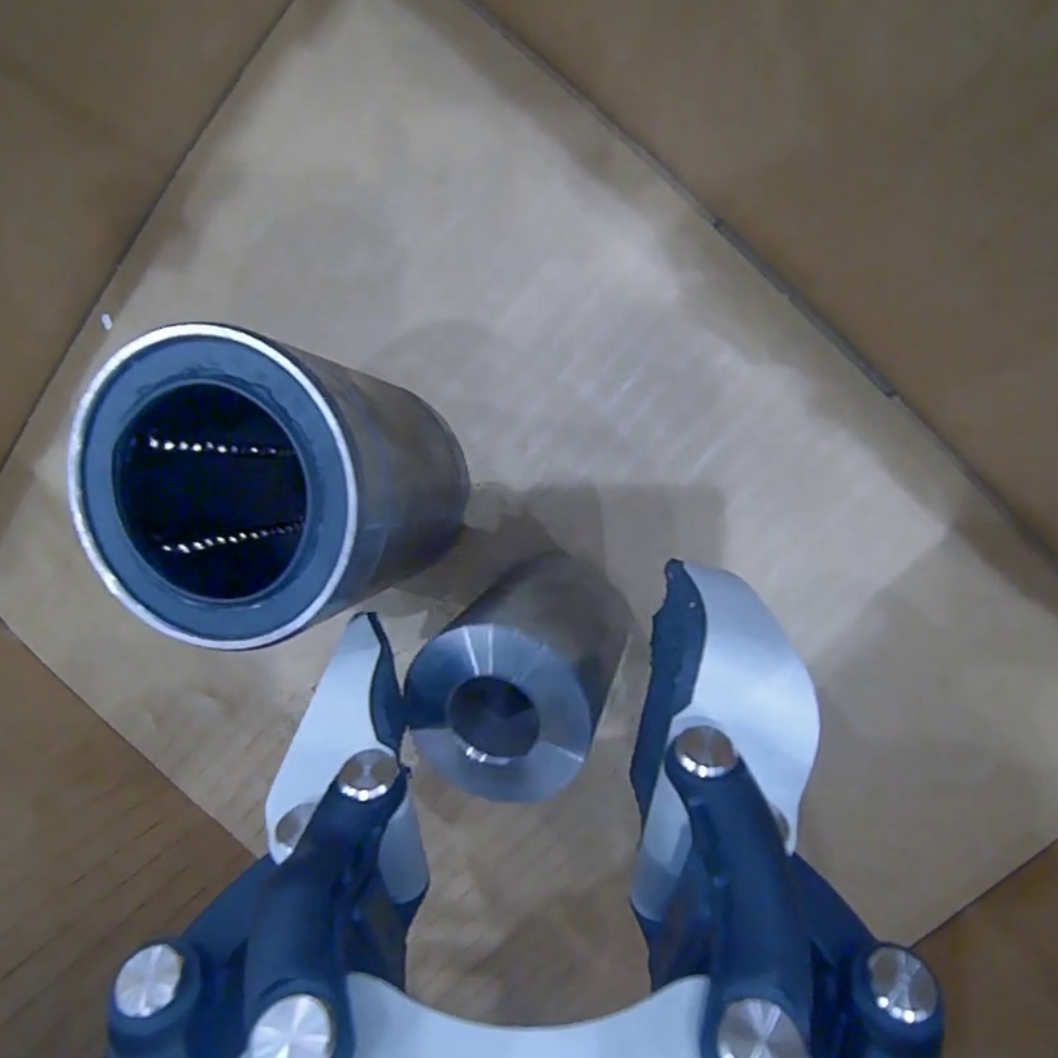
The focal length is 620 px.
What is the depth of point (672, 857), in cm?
8.2
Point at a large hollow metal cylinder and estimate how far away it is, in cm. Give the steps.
Position in the image: (186, 434)
Opposite edges: (205, 645), (310, 354)
Apparent size = sqrt((310 - 205)^2 + (645 - 354)^2) = 309 px
Actual size: about 4.8 cm
Distance = focal length * actual size / apparent size = 620 * 4.8 / 309 = 9.6 cm
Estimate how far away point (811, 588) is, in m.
0.151
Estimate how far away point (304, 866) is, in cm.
7.2
